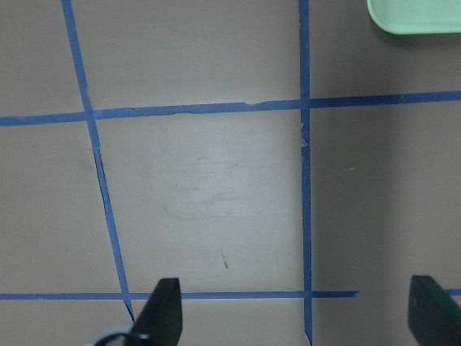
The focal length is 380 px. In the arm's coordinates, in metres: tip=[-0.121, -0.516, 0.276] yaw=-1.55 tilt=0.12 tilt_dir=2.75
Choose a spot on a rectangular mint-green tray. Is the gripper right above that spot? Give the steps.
Rectangular mint-green tray: pixel (400, 16)
Where the gripper would land: (294, 151)
Error right in the picture ≈ 0.103 m
Error up in the picture ≈ 0.134 m
Picture right, in the arm's axes = (cos(yaw), sin(yaw)) = (cos(-1.55), sin(-1.55)) = (0.021, -1.000)
Picture up, in the arm's axes = (-sin(yaw), cos(yaw)) = (1.000, 0.021)
Move = error right × picture right + error up × picture up = 0.103 × (0.021, -1.000) + 0.134 × (1.000, 0.021) = (0.136, -0.100) m
New position = tip + move = (-0.121, -0.516) + (0.136, -0.100) = (0.015, -0.616) m
Length of the move = √(0.136² + (-0.100)²) = 0.169 m
Lined up (within 0.02 m)? 0.169 ≥ 0.02, so no
